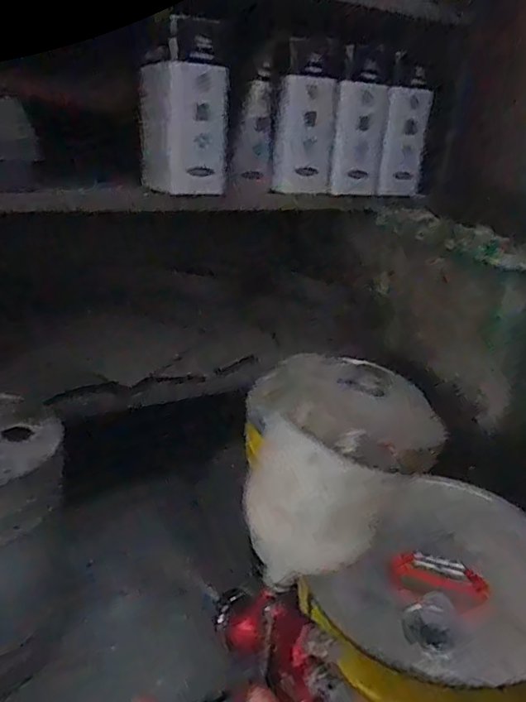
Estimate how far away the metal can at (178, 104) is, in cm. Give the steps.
Edge pixels: (183, 14), (183, 195)
True size ≈ 30.6 cm
Size in pixels = 195 - 14 = 181 px
Focal length ≈ 560 px
Depth = focal length * true size / size in pixels = 560 * 30.6 / 181 = 94.7 cm
